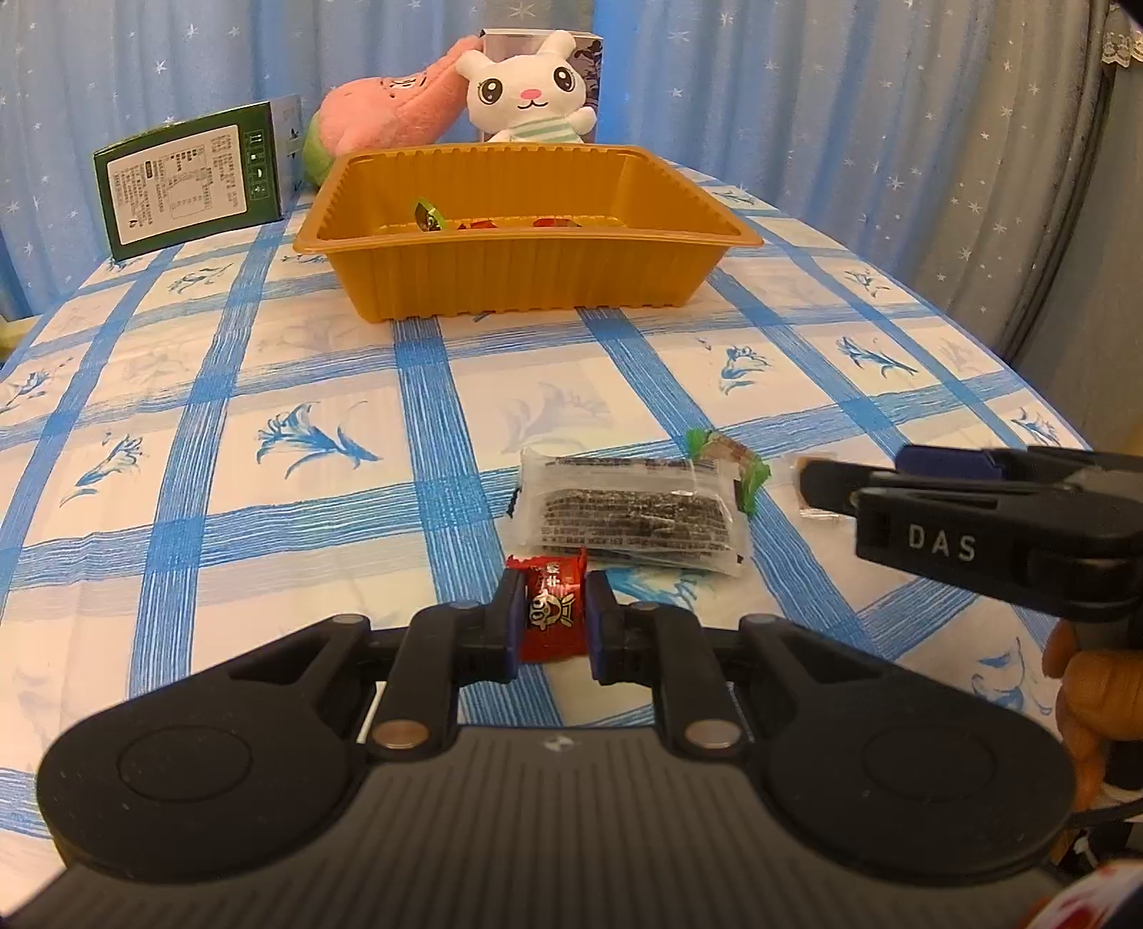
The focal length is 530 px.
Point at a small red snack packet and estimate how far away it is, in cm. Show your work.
Location: (554, 608)
Endpoints: (546, 556), (557, 661)
Size in the image = √((557 − 546)² + (661 − 556)²) = 106 px
Actual size ≈ 3.1 cm
Depth = focal length × actual size / size in the image = 530 × 3.1 / 106 = 15.5 cm
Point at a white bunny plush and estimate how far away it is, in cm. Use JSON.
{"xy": [529, 90], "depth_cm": 44.6}
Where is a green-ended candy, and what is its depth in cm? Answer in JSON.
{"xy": [726, 456], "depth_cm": 21.8}
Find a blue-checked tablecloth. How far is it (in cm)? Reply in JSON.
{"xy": [286, 429], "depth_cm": 23.5}
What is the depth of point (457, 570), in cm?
18.8
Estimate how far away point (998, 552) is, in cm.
9.2
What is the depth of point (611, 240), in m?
0.286
